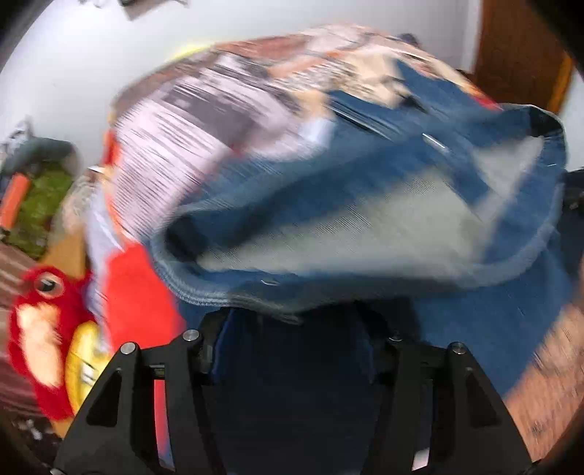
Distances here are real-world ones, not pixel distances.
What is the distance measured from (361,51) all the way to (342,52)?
0.182 feet

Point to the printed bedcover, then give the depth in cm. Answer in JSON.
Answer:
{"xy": [204, 121], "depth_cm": 24.8}

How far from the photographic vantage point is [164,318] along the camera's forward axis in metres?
0.16

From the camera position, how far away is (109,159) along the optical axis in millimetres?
245

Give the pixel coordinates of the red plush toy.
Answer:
(40, 329)

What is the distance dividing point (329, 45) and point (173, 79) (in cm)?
30.8

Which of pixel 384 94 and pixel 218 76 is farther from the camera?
pixel 218 76

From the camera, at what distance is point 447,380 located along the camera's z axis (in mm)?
51

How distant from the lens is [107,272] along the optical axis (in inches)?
7.74

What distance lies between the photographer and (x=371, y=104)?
178mm

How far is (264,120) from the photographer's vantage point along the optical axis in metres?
0.27

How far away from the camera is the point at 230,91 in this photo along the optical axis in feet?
0.87

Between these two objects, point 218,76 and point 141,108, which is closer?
point 141,108

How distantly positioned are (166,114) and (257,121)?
130 millimetres

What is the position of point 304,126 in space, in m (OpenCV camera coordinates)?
(0.016, -0.146, 0.274)

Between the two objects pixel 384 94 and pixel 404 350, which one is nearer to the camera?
pixel 404 350

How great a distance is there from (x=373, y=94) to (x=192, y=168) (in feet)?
0.84

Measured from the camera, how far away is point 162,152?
0.758 feet

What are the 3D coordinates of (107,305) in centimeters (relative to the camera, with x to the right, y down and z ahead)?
(-20.7, 7.7, 17.7)
